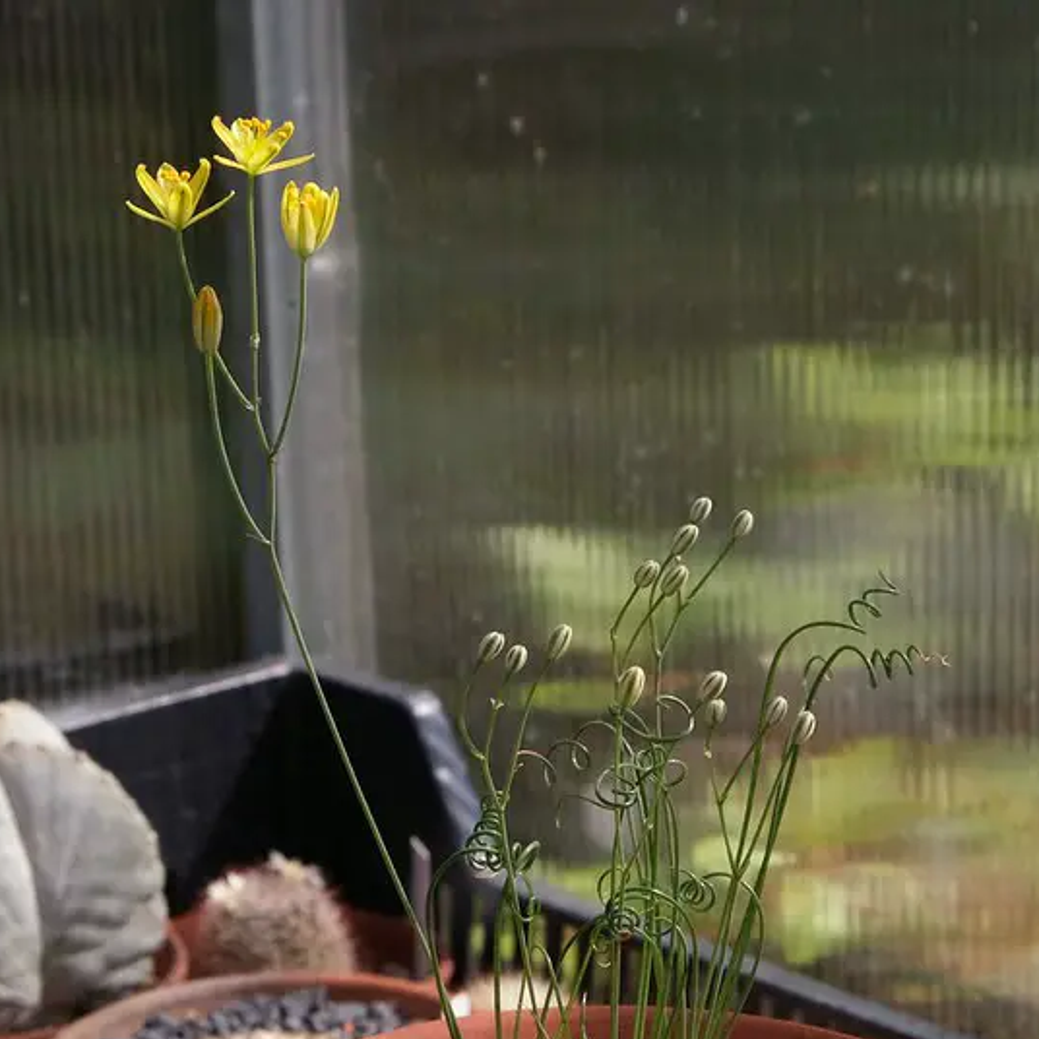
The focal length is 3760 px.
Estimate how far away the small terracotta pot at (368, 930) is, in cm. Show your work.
Opposite edges: (179, 940), (414, 940)
True span ≈ 6.3 cm
Span in pixels = 414 − 179 = 235 px
Distance from the camera = focal length × true span / span in pixels = 3760 × 6.3 / 235 = 100.8 cm
